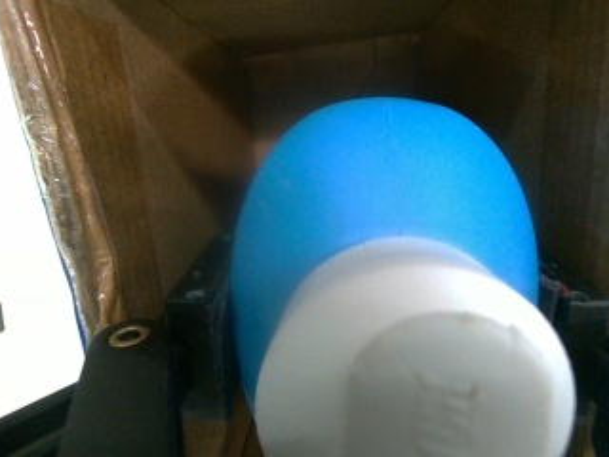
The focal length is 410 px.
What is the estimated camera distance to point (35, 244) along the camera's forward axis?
27.2cm

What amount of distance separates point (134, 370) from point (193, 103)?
9.2 centimetres

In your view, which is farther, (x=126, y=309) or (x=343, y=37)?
(x=343, y=37)

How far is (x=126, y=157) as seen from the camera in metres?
0.087

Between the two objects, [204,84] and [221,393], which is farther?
[204,84]

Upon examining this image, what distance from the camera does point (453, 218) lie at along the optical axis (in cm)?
6.8

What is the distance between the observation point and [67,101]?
0.070m

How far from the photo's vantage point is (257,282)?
2.93 inches

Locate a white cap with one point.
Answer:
(391,286)

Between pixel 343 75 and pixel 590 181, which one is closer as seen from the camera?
pixel 590 181

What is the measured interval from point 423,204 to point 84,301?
0.198ft

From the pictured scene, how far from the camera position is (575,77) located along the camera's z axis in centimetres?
7.8

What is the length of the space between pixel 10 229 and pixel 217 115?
0.641 feet

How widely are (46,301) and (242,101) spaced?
19.4cm

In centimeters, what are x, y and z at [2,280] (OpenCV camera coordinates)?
(-19.8, 3.4, 28.1)

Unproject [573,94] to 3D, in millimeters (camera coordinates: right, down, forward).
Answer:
(54, -27, 79)

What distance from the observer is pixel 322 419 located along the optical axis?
0.054m

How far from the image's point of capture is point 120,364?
6.2 cm
